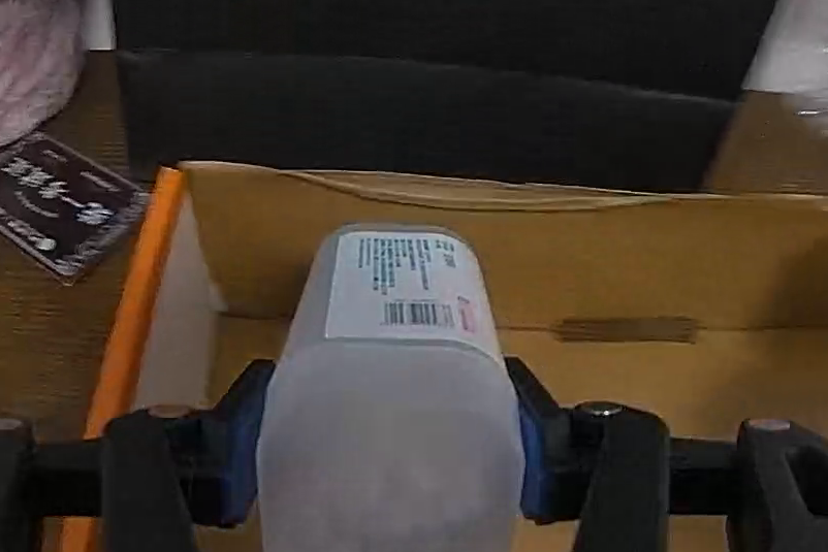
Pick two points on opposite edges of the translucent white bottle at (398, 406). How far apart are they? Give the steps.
Physical size ≈ 3.8 cm
Edge pixels: (265, 406), (516, 406)
Size in pixels = 516 - 265 = 251 px
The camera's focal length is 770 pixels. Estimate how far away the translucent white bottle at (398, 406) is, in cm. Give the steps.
Distance from the camera = focal length × physical size / size in pixels = 770 × 3.8 / 251 = 11.7 cm
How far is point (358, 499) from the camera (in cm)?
10.9
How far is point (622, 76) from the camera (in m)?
0.29
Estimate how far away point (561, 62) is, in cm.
28.6
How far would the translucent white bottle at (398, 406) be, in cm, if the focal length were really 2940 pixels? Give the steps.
Distance from the camera = focal length × physical size / size in pixels = 2940 × 3.8 / 251 = 44.5 cm
